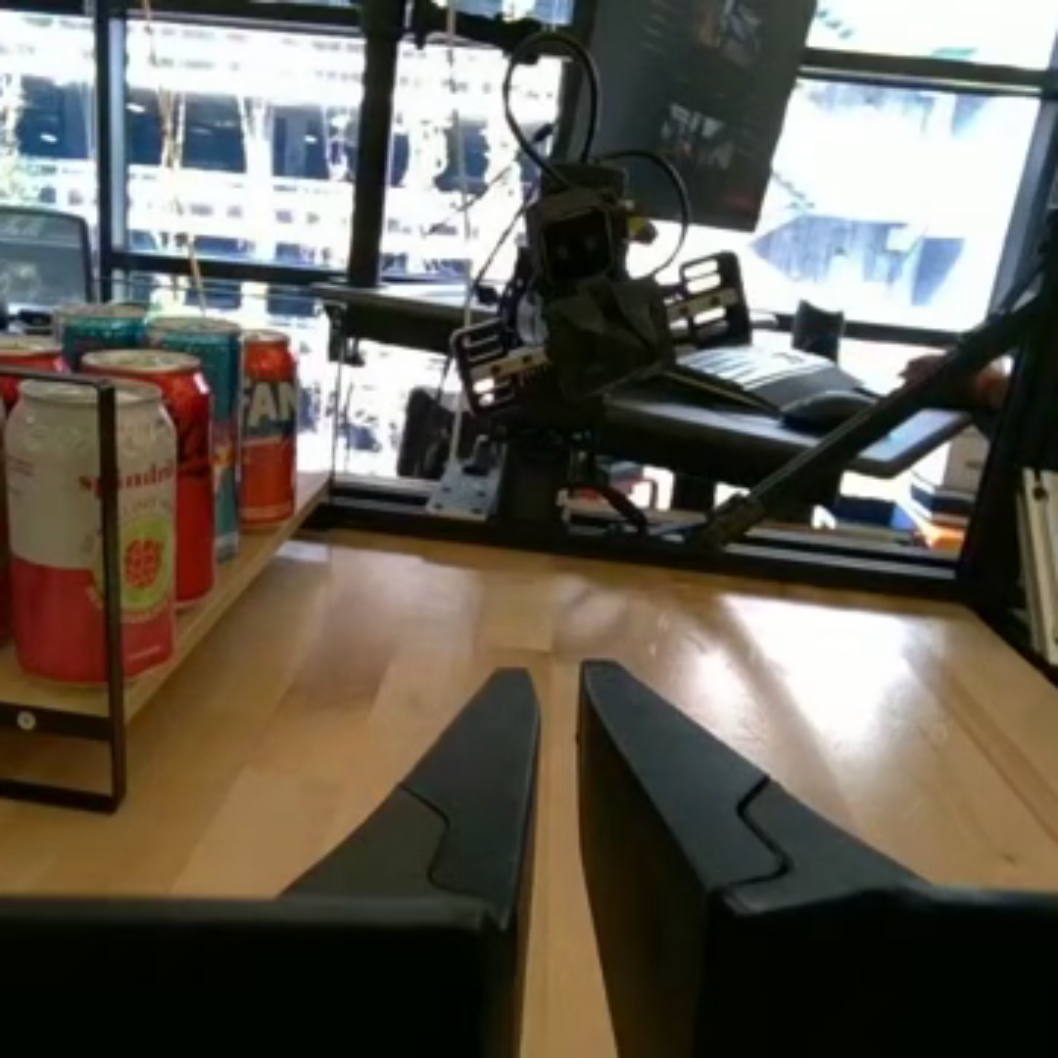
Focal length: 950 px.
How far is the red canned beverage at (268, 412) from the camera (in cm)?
59.7
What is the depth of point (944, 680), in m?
0.600
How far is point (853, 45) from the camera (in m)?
3.216
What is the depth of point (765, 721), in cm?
52.5
